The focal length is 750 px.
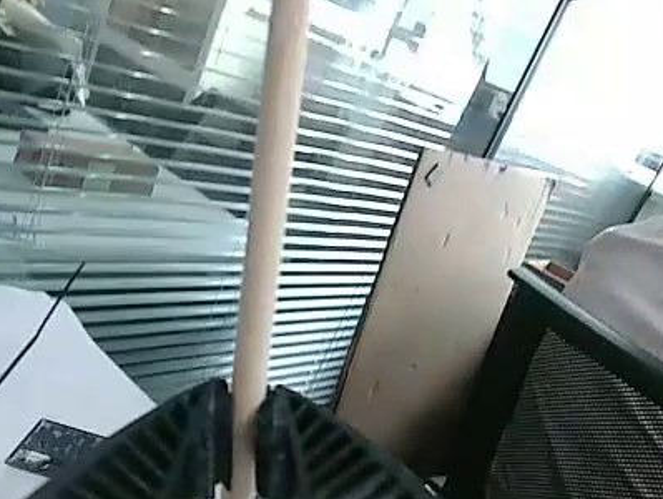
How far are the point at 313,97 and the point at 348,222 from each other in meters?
0.22

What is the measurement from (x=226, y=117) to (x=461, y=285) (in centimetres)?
58.0

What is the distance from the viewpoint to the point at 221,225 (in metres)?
0.94

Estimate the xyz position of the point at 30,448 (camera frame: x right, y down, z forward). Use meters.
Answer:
(-0.221, 0.146, 0.534)

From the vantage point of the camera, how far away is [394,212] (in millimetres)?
1155

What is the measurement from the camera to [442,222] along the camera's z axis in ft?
3.85

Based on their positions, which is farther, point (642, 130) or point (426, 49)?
point (642, 130)

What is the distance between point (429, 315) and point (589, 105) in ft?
1.70

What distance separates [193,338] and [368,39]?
0.45 meters

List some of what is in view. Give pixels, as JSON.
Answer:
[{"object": "single chopstick", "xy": [266, 128]}]

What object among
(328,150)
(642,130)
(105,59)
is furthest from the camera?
(642,130)

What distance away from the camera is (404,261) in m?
1.15

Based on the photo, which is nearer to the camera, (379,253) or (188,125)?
(188,125)

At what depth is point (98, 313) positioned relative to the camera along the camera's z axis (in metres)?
0.86

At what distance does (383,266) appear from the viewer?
1120 millimetres

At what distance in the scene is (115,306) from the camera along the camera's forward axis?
0.87 meters

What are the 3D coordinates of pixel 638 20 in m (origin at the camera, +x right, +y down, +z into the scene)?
(0.554, -0.412, 1.424)

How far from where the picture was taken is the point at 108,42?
727 millimetres
